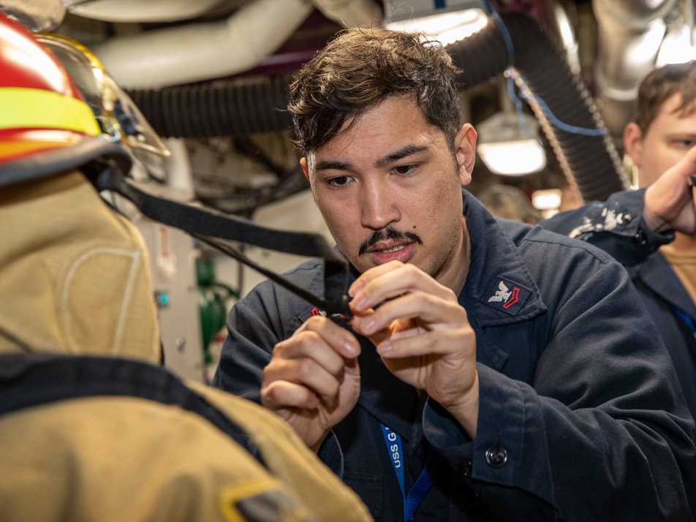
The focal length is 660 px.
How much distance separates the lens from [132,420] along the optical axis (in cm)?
57

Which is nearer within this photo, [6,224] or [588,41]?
[6,224]

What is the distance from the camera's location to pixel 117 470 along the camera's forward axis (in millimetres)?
527

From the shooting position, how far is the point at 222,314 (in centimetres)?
492

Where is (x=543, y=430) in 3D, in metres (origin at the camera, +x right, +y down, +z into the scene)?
(0.34, 0.30, 1.16)

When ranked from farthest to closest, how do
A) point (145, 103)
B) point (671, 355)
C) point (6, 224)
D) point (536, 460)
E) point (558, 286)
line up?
point (145, 103) > point (671, 355) > point (558, 286) > point (536, 460) > point (6, 224)

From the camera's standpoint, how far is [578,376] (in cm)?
136

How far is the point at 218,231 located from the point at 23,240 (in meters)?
0.22

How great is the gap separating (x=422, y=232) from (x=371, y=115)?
0.29 meters

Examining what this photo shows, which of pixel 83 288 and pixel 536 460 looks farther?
pixel 536 460

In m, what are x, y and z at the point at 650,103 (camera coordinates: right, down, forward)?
(1.11, -0.58, 2.44)

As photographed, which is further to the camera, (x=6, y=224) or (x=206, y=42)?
(x=206, y=42)

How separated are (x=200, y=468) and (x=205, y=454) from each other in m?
0.02

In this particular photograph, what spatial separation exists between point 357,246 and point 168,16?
2.01 metres

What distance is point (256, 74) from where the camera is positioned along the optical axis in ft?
13.9

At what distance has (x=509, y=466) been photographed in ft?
3.76

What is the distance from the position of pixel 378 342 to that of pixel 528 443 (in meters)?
0.31

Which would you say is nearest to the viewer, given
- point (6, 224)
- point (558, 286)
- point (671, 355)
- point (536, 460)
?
point (6, 224)

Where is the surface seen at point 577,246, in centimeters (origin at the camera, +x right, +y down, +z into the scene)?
(57, -4, 165)

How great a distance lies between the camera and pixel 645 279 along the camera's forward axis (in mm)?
2146

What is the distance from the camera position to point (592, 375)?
1341mm

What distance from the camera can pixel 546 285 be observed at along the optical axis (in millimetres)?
1590

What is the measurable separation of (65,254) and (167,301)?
10.6 ft
